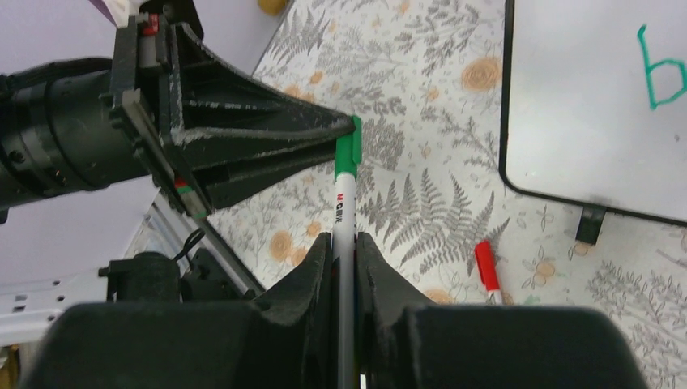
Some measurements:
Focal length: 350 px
Q: Looking at this photo, what's the depth of pixel (61, 228) in cm? No need to be exact. Leave out the unit.
A: 59
Q: Is pixel (283, 17) less than 80 cm from the camera?
A: Yep
Q: Could you estimate how far pixel (68, 151) is from the camera in cm? No need to be exact. Leave out the unit.
A: 16
